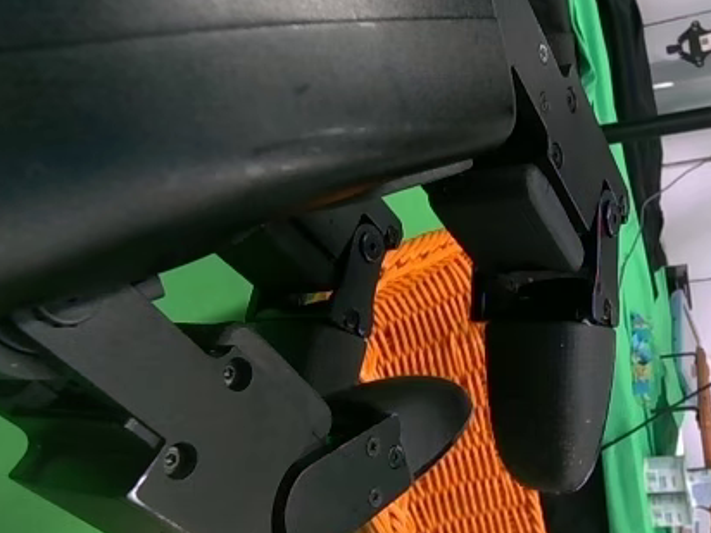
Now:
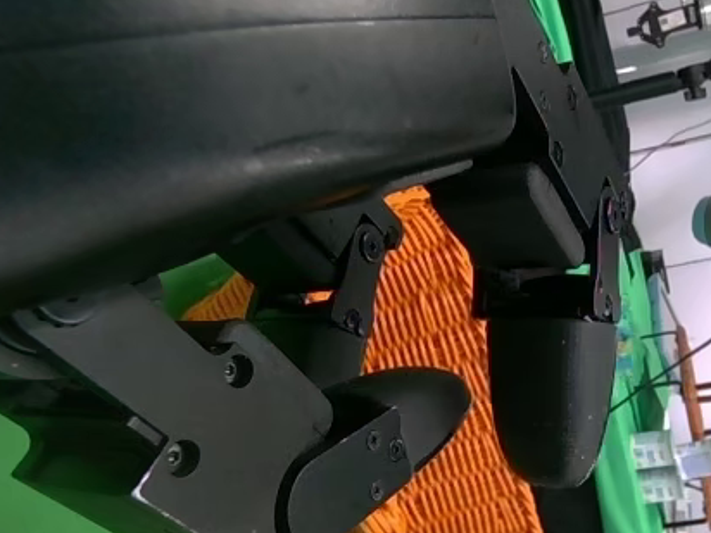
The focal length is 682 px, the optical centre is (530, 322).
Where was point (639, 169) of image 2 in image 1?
[669, 183]
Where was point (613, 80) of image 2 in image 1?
[650, 98]
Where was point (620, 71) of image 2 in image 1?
[657, 87]
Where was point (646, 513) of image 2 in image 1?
out of view
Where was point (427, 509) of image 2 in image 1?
out of view
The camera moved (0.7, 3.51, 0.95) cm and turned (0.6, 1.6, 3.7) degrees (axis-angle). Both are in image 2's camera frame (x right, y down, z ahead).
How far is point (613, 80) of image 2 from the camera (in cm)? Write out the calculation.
In image 1: (650, 98)
Lens distortion: small
With the camera's turn undone = (650, 98) rotated by (-0.6, -1.6, -3.7) degrees = (616, 100)
Disparity in y = 100 − 80 = 20 px
Pixels from centre = 100 − 322 = -222 px
Depth = (focal length × move down − pixels from centre × move ahead) ÷ disparity = (682 × 3.51 − (-222) × 0.95) ÷ 20 = (2393.82 − (-210.9)) ÷ 20 = 2604.72 ÷ 20 = 130.2 cm
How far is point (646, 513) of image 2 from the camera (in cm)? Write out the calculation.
In image 1: out of view, so can't triangulate
Estimated depth ≈ 100.7 cm
